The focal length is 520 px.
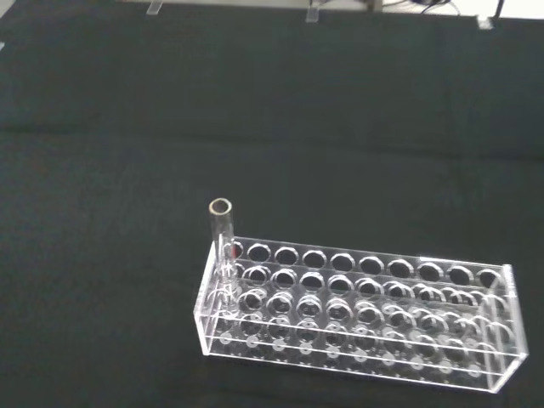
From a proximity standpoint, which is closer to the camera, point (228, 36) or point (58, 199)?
point (58, 199)

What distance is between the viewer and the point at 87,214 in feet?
1.868

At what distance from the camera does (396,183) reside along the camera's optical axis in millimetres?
597

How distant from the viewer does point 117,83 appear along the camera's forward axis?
72.6cm

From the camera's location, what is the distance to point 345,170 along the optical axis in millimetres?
611

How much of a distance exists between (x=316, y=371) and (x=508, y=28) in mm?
640

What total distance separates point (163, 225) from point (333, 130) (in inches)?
9.77

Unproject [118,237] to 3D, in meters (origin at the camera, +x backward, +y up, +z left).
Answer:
(-0.548, -0.034, 0.164)

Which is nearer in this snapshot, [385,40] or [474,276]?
[474,276]

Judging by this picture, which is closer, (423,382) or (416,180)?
(423,382)

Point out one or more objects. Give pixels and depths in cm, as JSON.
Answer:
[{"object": "rack", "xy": [357, 316], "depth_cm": 44.2}, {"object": "test tube", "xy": [223, 232], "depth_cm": 38.8}]

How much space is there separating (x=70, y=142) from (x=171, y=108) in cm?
13.3

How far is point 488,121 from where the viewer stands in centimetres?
66.7

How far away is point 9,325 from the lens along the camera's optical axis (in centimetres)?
48.2

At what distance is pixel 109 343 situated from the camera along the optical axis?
18.45 inches

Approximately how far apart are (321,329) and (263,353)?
0.200 ft

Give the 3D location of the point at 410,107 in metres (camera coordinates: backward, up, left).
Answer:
(-0.687, 0.129, -0.179)

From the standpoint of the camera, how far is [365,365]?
0.450m
